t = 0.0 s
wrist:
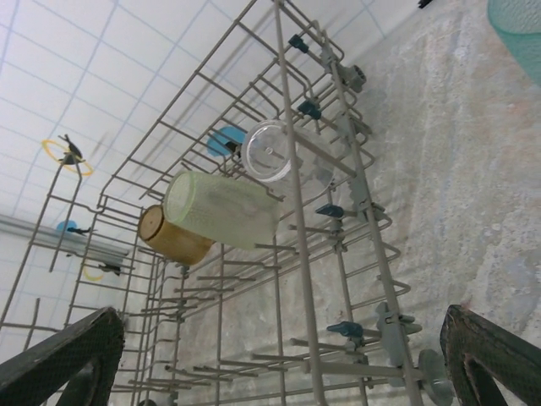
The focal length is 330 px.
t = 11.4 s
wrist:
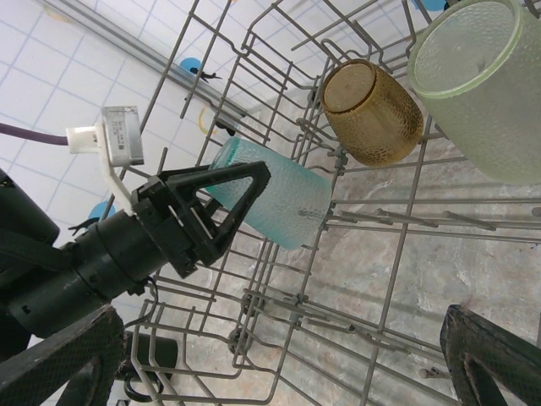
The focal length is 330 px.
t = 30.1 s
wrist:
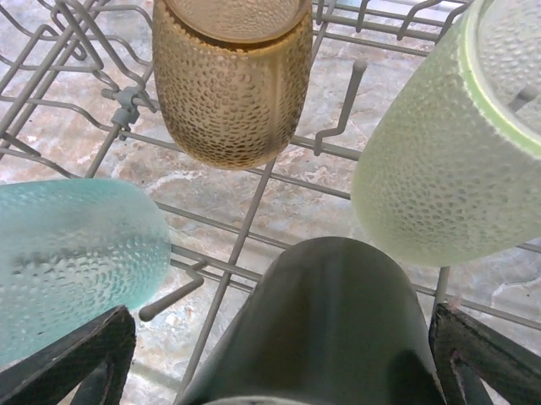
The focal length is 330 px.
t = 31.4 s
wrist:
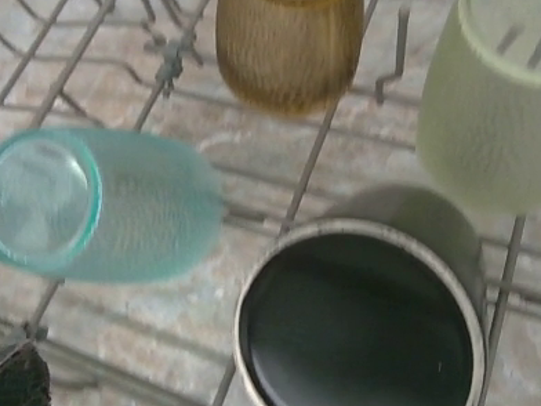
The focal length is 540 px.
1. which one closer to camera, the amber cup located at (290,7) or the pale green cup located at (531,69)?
the pale green cup
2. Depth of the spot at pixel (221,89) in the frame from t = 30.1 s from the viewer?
0.117 meters
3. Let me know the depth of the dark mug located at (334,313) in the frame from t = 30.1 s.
0.093 meters
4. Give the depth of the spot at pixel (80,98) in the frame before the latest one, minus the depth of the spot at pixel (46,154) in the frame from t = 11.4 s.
-0.375 meters
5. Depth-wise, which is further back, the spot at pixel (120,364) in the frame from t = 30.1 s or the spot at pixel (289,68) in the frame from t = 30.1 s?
the spot at pixel (289,68) in the frame from t = 30.1 s
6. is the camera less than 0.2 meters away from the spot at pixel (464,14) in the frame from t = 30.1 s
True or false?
true
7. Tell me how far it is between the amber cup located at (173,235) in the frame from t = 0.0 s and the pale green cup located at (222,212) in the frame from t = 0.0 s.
0.102 meters
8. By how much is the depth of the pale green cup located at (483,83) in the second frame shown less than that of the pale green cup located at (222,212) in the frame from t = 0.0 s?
0.190 meters
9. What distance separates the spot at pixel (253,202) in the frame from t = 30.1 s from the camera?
0.222 meters
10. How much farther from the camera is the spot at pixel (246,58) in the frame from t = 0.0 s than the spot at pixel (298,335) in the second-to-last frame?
0.399 meters
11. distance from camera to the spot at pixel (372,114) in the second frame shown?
0.255 meters
